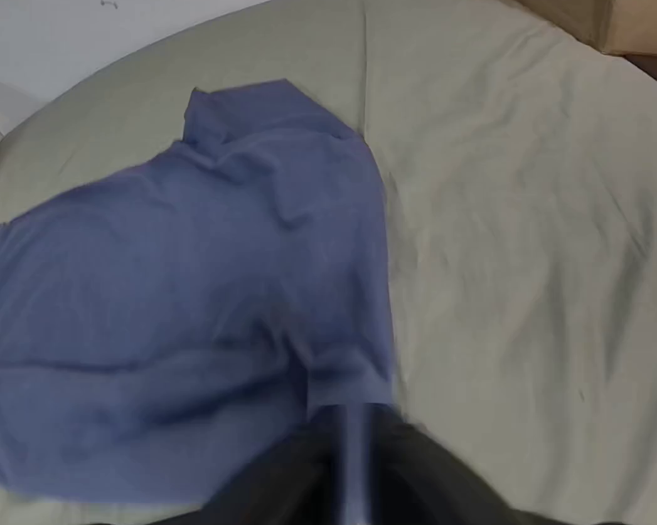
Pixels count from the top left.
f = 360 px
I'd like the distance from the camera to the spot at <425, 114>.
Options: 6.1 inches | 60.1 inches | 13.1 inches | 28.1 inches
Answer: 13.1 inches
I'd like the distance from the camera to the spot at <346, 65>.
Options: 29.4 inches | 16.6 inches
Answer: 16.6 inches
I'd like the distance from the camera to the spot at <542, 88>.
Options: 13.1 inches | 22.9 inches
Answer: 13.1 inches
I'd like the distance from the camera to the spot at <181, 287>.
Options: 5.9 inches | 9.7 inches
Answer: 9.7 inches
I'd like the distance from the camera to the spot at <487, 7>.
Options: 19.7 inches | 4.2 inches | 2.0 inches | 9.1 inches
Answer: 19.7 inches
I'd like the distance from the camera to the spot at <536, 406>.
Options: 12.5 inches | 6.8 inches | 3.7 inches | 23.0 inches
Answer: 6.8 inches
